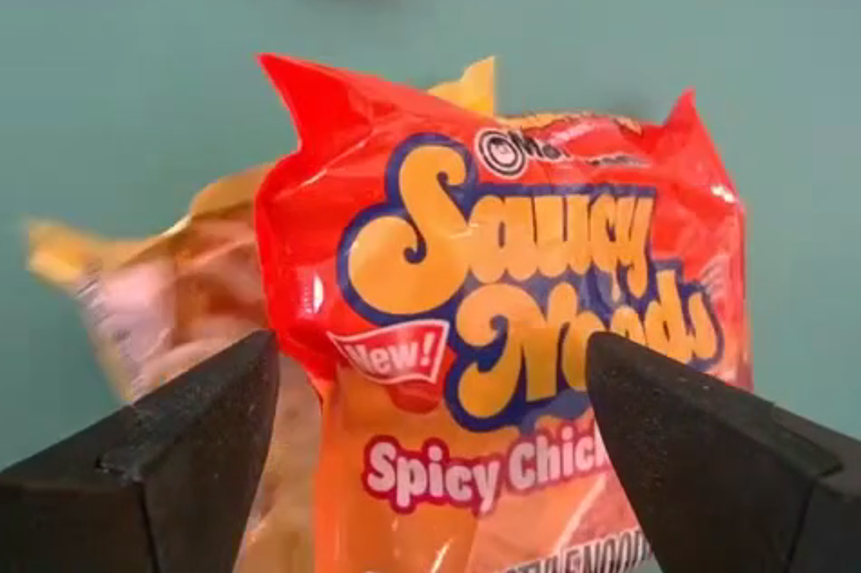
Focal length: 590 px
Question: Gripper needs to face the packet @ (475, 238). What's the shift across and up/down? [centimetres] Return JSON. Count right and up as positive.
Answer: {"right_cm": 1, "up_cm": 2}

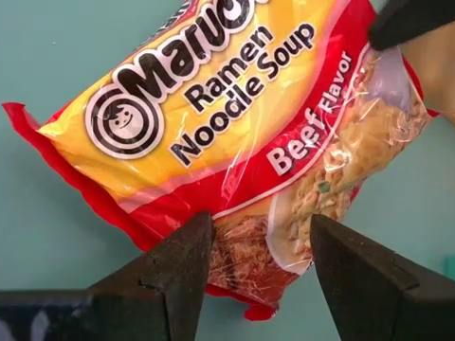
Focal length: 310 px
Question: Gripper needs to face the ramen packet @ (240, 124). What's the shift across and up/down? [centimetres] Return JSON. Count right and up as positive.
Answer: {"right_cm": -1, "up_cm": 4}

